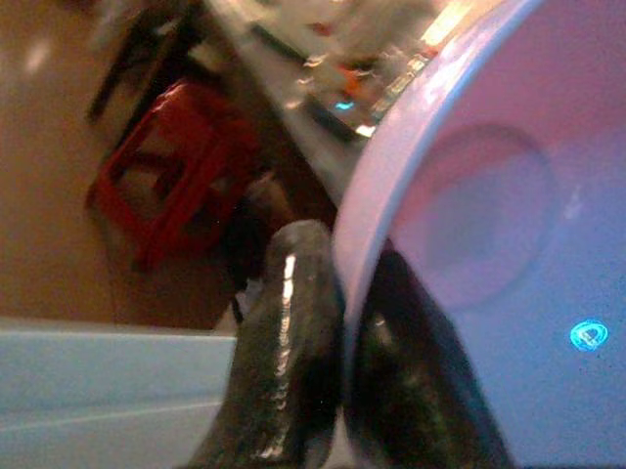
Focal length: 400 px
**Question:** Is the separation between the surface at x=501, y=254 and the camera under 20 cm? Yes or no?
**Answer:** yes

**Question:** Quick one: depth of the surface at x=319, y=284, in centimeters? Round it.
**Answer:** Roughly 7 cm.

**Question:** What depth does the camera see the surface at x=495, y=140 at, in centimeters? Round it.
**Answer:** Depth: 12 cm.

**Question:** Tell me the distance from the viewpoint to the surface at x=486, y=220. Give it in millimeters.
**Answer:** Estimated at 130 mm.

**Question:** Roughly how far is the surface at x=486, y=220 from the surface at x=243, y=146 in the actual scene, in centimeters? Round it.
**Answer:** Around 94 cm, point to point.

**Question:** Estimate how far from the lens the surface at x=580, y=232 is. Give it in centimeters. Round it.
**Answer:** Roughly 14 cm from the viewpoint.

